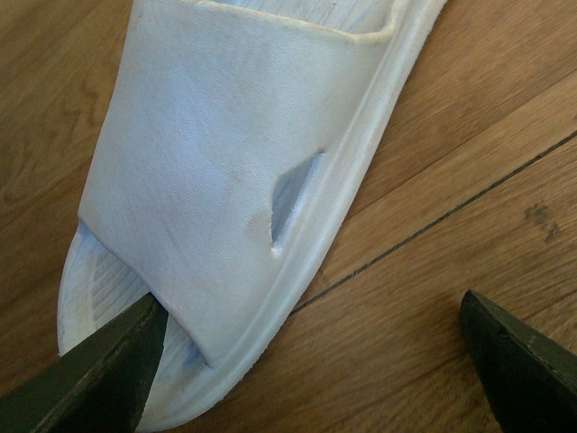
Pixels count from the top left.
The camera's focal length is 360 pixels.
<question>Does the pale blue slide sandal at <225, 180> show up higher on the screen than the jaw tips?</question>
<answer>Yes.</answer>
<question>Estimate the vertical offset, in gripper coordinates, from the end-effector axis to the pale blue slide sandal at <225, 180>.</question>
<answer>It's 0.032 m up in the gripper's frame.</answer>
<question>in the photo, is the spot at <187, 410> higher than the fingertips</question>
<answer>No.</answer>
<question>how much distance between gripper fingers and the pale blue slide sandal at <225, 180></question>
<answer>My estimate: 0.041 m.</answer>
